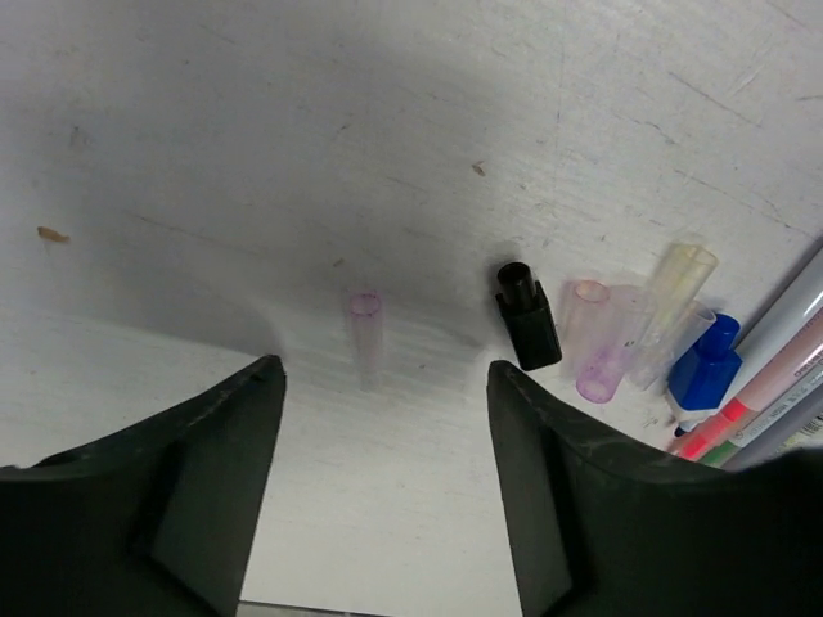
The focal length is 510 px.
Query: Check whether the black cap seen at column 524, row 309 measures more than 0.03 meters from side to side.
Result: Nope.
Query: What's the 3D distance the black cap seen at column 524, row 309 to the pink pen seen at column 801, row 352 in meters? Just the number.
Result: 0.094
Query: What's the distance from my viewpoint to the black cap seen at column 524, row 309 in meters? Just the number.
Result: 0.136
